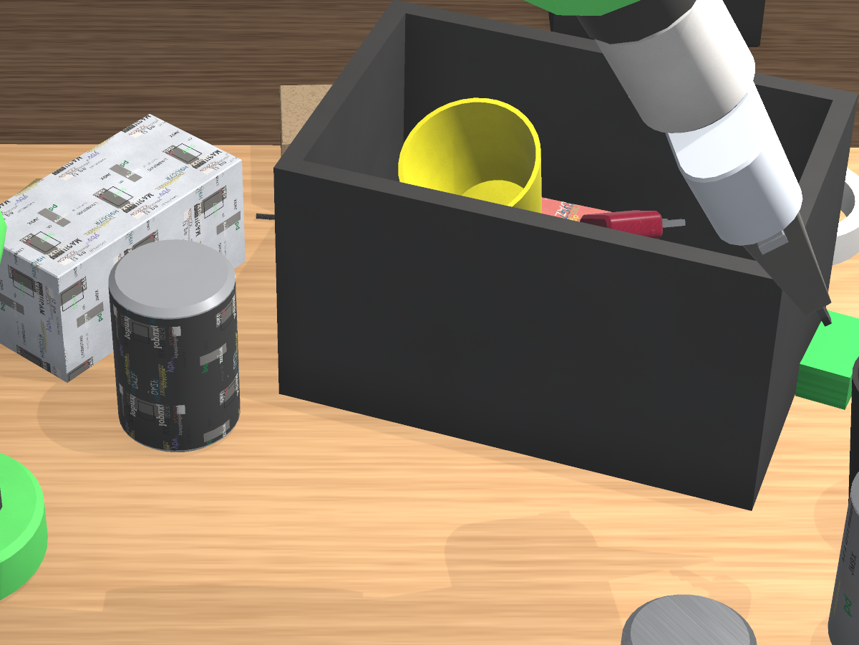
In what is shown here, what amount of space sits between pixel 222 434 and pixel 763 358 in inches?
13.05

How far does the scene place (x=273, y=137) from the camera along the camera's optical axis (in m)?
2.822

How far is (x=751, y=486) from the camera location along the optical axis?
1435 millimetres

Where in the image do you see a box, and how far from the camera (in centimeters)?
[102, 228], 151.3 centimeters

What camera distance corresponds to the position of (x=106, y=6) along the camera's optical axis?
304.0 cm

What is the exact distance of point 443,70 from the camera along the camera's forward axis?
1568 mm

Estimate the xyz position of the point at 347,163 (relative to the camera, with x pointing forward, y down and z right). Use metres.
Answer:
(1.506, -0.097, -0.050)

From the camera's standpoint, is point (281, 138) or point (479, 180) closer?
point (479, 180)

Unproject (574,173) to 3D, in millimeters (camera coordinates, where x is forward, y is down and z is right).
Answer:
(1581, -95, 93)

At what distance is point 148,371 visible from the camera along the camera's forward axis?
1.435m

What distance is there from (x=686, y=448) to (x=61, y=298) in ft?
1.266

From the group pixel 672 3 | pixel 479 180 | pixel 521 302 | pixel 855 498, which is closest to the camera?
pixel 672 3

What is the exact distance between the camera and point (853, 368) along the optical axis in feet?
4.544

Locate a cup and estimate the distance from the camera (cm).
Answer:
(476, 153), 151.9 cm

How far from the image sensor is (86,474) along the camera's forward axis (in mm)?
1460

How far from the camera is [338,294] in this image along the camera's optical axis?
1.457 m

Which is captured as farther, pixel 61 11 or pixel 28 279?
pixel 61 11

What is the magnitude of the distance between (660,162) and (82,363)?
384 mm

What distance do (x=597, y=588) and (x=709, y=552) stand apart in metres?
0.073
